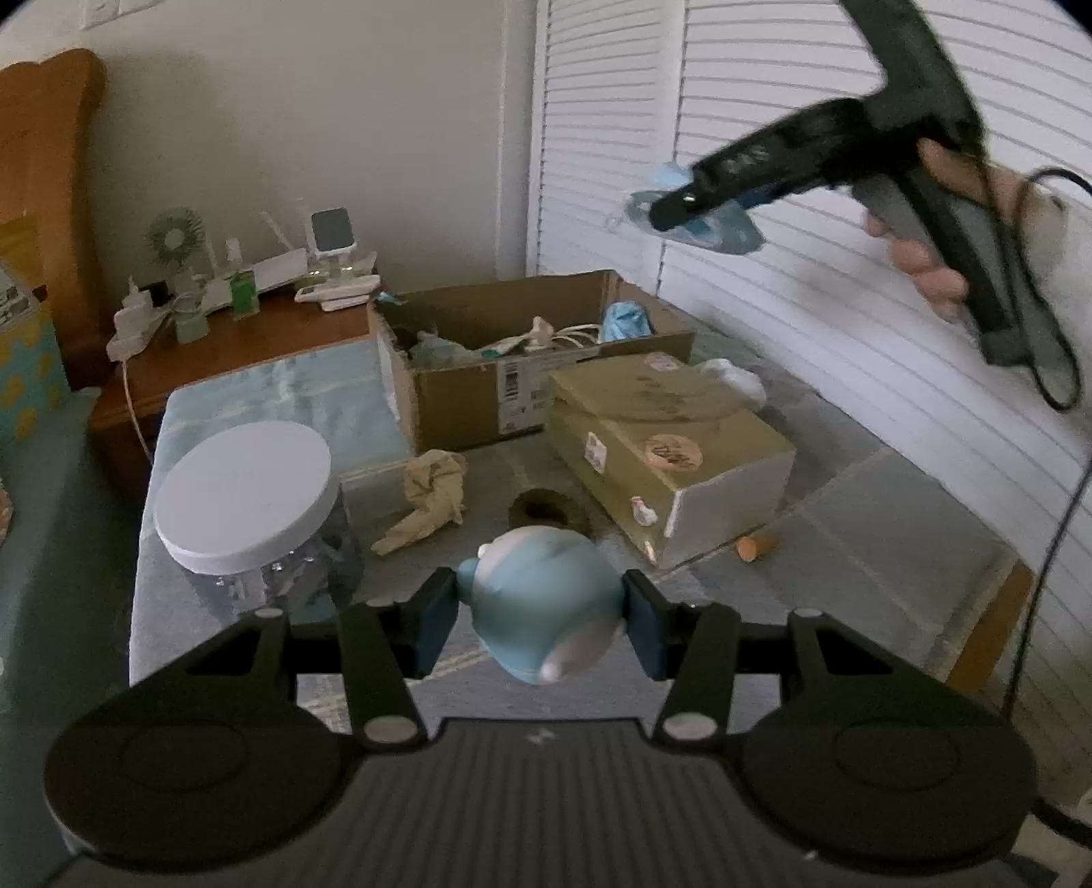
If the light blue soft toy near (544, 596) got shoved away from the white lid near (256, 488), would it move to the right from the camera's view?
Answer:
yes
A hand reaching in from which edge of the photo is more likely to knock the white lid, right or left?
Answer:
left
